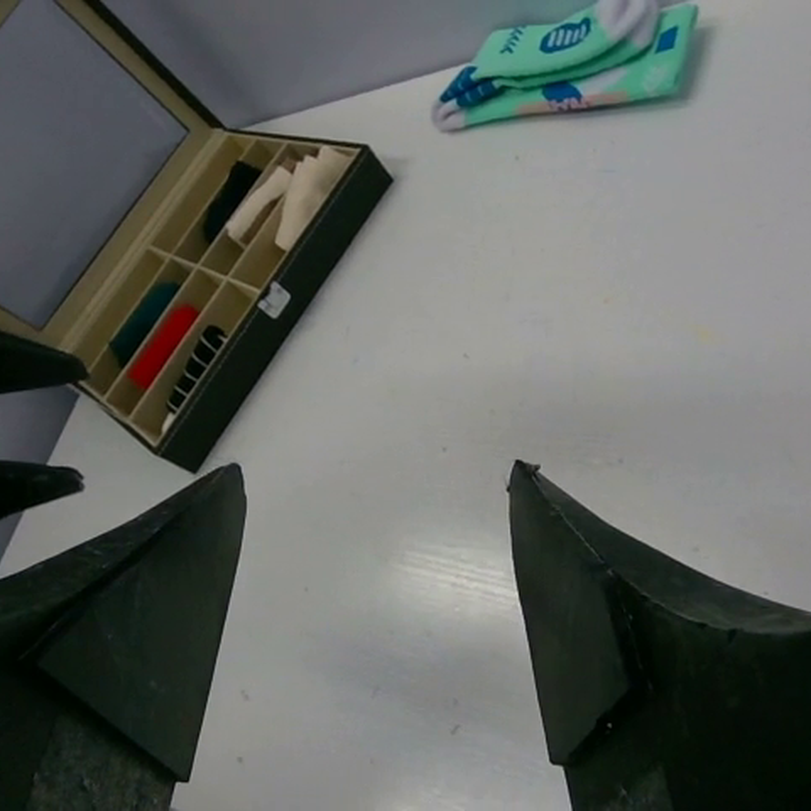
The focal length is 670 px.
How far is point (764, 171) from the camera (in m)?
0.44
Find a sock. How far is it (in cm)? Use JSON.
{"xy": [651, 71], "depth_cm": 50.5}
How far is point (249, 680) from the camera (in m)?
0.47
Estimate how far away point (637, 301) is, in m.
0.45
